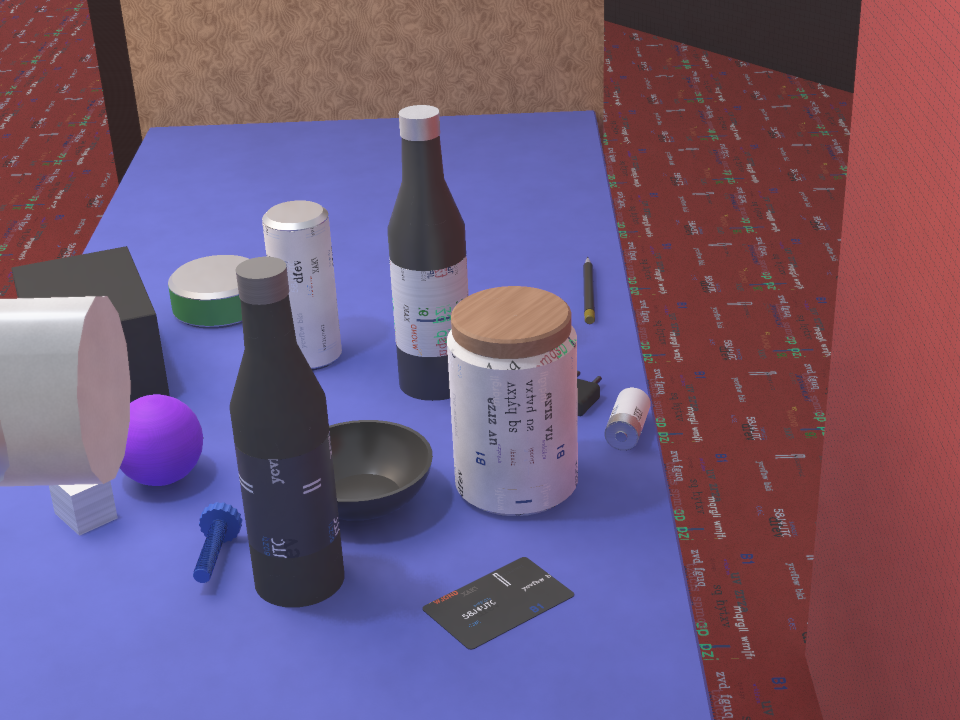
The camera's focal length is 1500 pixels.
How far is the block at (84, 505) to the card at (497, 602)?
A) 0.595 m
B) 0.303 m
B
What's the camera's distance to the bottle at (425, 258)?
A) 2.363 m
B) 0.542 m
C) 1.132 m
C
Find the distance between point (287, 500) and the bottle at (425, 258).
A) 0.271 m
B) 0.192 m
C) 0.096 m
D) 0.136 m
A
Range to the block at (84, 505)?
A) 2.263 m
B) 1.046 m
B
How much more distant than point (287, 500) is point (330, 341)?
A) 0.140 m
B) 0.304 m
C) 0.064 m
B
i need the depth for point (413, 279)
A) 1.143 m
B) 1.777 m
A
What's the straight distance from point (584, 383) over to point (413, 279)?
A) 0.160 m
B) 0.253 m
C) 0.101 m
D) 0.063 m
A
